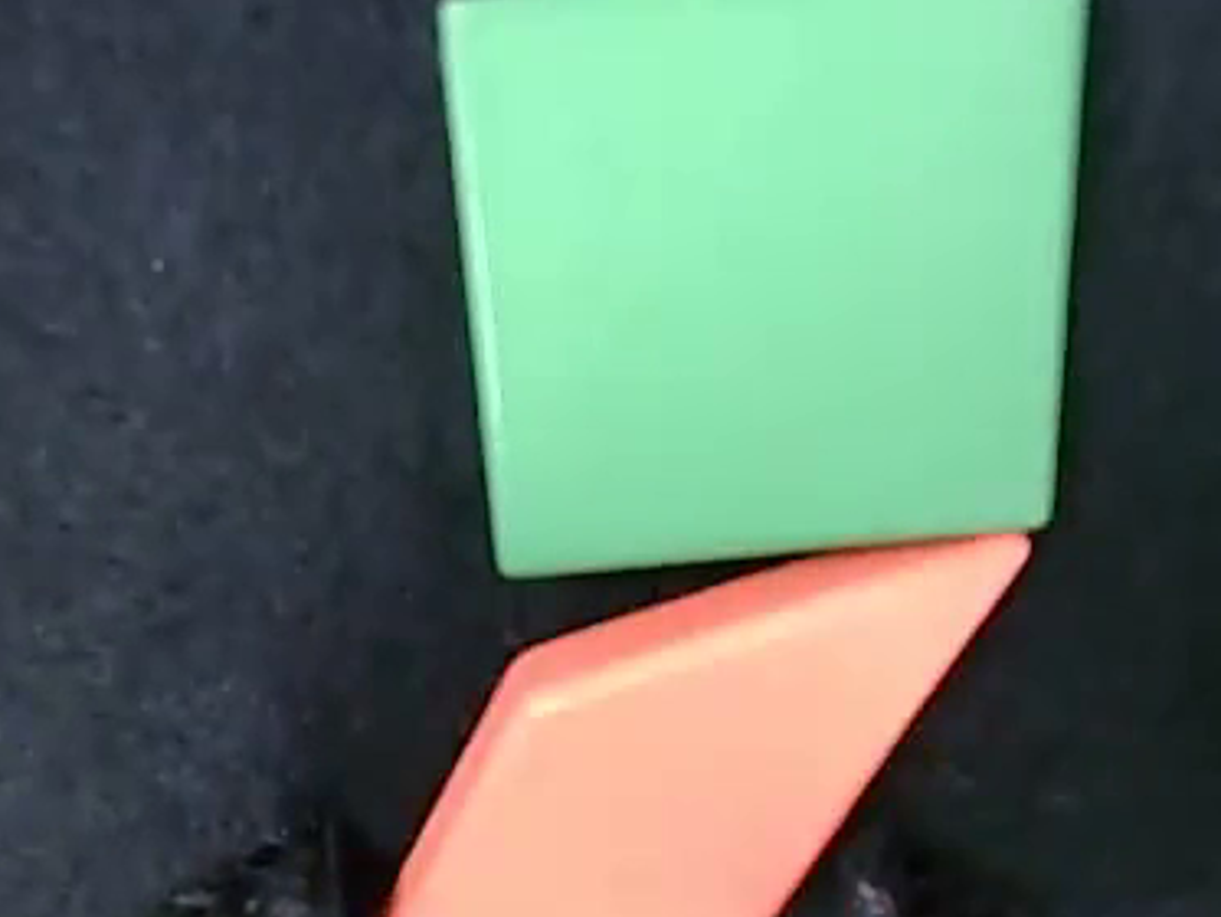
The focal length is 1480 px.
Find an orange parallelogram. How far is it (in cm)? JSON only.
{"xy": [666, 758], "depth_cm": 10.2}
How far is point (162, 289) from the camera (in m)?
0.099
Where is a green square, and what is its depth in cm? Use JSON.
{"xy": [767, 181], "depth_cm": 8.7}
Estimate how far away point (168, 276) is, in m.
0.099
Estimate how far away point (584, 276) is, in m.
0.089
